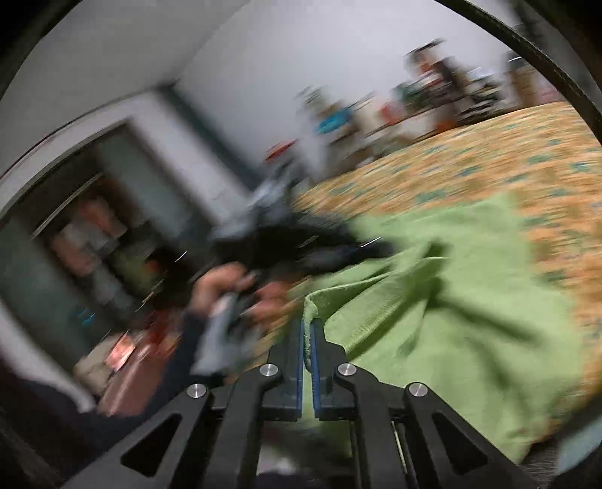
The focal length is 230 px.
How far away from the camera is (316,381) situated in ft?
0.245

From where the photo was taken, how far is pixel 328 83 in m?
2.011

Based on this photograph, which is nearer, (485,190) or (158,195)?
(485,190)

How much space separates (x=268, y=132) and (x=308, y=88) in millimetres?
798

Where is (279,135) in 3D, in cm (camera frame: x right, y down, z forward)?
(-28.2, -159.8, 262.8)

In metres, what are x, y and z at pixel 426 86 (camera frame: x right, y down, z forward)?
(1.089, -1.523, 1.365)

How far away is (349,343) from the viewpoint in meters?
0.131

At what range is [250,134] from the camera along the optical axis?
270.8 cm

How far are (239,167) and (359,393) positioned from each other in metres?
3.202

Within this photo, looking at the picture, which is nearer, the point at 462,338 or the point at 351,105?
the point at 462,338

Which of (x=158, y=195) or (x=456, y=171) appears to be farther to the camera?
(x=158, y=195)

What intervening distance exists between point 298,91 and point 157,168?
1.866 meters

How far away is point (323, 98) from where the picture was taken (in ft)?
7.086

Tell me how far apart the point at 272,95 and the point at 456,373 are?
3.034 meters

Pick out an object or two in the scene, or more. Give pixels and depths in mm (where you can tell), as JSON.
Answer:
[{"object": "garment", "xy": [470, 309], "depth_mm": 127}, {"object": "open wardrobe", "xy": [87, 241]}]

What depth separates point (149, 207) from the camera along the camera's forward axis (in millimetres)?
2038

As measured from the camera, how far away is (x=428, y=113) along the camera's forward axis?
1.657 meters

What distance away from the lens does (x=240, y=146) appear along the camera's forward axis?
287.3 centimetres
